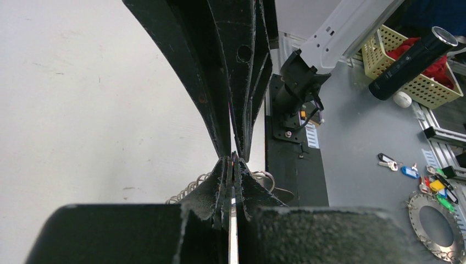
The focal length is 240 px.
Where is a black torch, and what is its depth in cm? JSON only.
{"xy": [434, 44], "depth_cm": 55.8}
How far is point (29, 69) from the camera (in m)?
0.431
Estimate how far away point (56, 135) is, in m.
0.384
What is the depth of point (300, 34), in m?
0.766
